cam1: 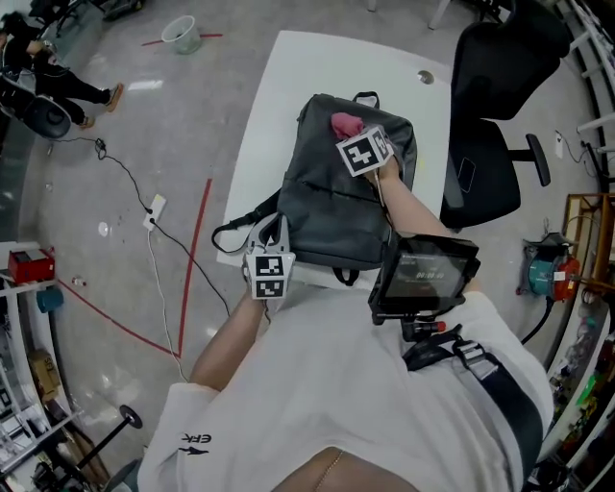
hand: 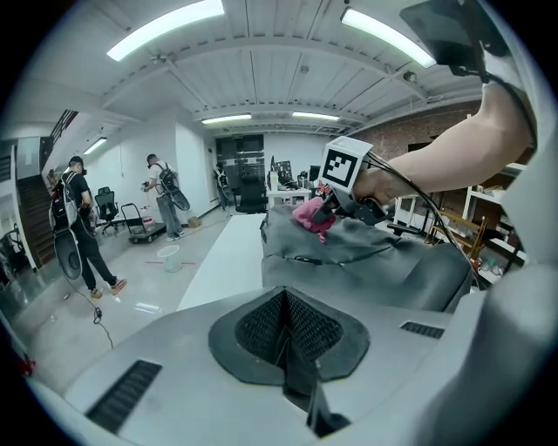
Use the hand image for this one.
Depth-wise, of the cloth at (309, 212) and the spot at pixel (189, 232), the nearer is the cloth at (309, 212).
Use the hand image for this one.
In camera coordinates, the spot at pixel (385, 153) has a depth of 9 feet.
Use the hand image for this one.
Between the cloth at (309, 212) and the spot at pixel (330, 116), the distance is 12 feet.
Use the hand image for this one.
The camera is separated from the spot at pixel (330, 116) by 9 feet.
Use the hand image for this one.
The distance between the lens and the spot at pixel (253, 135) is 14 feet.
